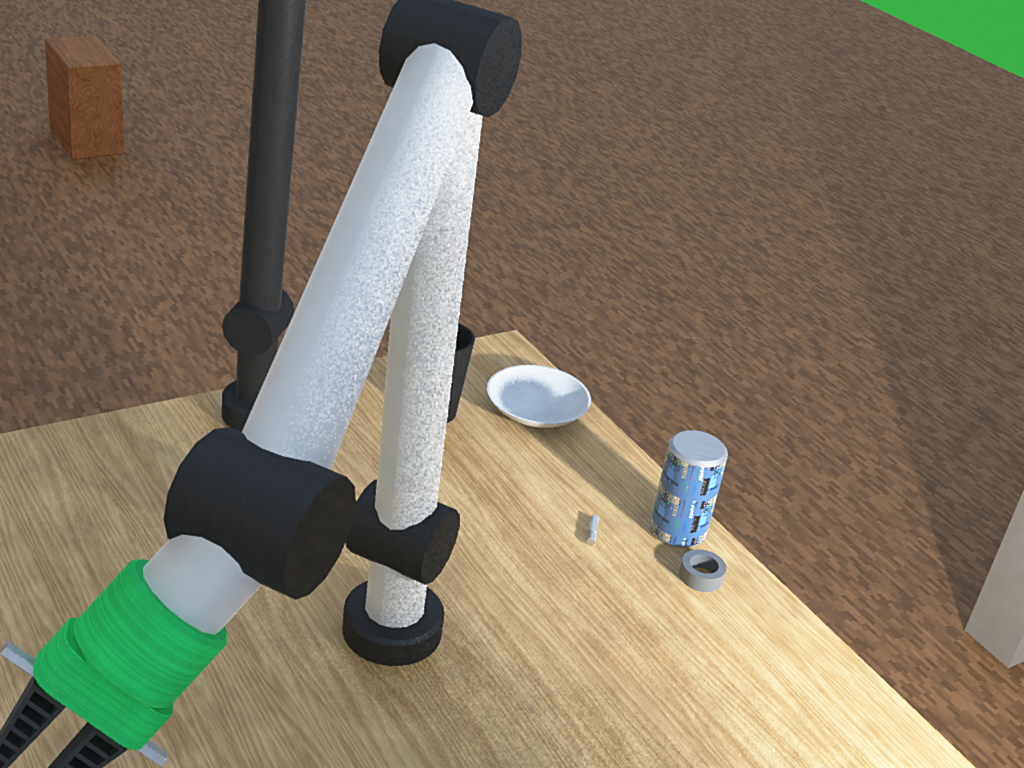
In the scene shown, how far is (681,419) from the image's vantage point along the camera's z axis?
3398 millimetres

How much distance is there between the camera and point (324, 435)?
80.6 centimetres

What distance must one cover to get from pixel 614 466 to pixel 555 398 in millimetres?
147

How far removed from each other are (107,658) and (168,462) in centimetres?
80.3

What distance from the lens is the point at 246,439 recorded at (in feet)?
2.605

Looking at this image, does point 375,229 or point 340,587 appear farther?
point 340,587

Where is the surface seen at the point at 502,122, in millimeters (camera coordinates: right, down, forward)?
(-34, -941, 4875)

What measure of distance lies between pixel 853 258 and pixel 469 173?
3441 millimetres

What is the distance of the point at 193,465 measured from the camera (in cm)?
77.2

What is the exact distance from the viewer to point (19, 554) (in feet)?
4.546

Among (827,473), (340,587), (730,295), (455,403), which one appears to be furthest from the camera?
(730,295)

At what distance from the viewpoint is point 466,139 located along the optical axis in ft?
3.419

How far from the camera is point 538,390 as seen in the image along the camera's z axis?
1.759 meters

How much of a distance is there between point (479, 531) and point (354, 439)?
0.215 m

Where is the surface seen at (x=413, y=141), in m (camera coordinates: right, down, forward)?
(-0.068, -0.167, 0.933)

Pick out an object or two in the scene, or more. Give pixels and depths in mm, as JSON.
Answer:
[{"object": "battery", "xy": [592, 530], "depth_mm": 1523}, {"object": "bowl", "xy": [538, 395], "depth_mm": 1752}]

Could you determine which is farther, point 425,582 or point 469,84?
point 425,582

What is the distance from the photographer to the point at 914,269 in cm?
429.9
